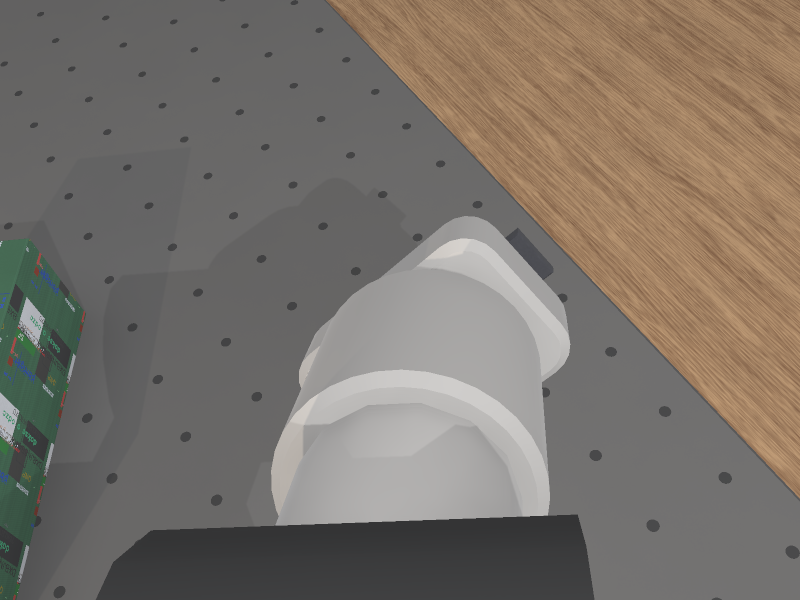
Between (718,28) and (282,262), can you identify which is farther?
(718,28)

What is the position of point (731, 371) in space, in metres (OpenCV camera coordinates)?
(0.422, 0.091, 1.125)

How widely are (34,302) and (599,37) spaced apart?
1281 millimetres

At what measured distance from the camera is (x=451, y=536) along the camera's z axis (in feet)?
0.501

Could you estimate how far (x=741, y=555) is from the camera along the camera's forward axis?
14.89 inches

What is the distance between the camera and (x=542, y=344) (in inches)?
11.03

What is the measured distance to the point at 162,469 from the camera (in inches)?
17.33

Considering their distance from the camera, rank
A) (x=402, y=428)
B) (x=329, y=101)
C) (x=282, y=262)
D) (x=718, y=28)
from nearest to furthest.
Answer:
(x=402, y=428) < (x=282, y=262) < (x=329, y=101) < (x=718, y=28)

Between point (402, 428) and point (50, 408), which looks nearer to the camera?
point (402, 428)

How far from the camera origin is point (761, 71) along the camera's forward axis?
1424 mm

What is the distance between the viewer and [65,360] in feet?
1.559

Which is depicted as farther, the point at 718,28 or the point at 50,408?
the point at 718,28

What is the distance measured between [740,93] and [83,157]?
44.69 inches

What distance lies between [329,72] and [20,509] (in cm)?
33.6

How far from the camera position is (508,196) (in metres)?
0.512

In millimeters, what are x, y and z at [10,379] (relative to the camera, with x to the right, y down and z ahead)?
(-185, 38, 421)

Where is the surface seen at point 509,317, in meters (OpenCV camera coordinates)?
(0.032, 0.005, 0.262)

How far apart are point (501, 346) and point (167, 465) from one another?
0.257 meters

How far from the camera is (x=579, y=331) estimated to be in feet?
1.487

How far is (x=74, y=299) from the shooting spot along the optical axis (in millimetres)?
491

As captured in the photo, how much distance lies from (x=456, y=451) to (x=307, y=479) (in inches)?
1.33

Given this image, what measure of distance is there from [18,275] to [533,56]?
123.0cm

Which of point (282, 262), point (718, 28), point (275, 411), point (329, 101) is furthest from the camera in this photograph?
point (718, 28)
